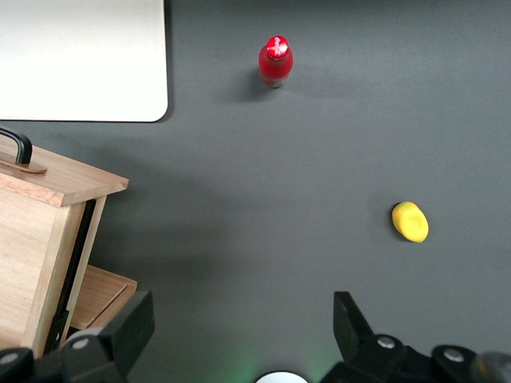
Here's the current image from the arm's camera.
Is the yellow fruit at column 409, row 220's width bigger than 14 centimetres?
No.

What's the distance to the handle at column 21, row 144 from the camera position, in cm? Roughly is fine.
Roughly 33 centimetres.

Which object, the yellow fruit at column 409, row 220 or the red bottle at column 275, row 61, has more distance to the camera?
The yellow fruit.

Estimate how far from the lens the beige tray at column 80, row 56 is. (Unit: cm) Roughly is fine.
Roughly 56 centimetres.

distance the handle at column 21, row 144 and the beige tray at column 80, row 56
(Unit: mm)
Roughly 311 millimetres.

